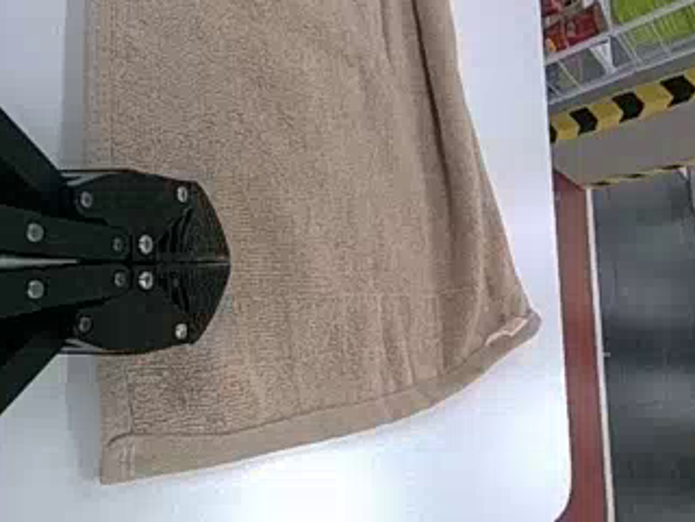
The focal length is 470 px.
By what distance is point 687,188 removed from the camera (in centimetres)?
534.3

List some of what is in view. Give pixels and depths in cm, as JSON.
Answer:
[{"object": "towel", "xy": [333, 238], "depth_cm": 27.0}]

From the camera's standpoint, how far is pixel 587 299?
266.8 cm

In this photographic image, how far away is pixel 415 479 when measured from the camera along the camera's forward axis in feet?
0.963

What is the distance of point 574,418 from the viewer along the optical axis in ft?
7.683

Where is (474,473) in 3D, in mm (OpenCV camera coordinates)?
(92, 153, 332)

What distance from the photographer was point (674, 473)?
3.436m

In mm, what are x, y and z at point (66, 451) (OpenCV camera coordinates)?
(-102, 69, 180)

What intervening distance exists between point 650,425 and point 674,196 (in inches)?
109.95

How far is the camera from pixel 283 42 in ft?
0.864

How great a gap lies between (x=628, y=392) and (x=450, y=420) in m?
3.314

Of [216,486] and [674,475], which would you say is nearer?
[216,486]

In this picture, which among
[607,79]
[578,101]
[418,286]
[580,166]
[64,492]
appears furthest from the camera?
[580,166]

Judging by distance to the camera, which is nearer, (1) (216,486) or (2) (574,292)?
(1) (216,486)

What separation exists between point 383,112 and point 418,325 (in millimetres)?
146

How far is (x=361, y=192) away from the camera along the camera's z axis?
0.961ft

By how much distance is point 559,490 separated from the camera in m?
0.405

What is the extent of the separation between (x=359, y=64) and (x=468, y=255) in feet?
0.507
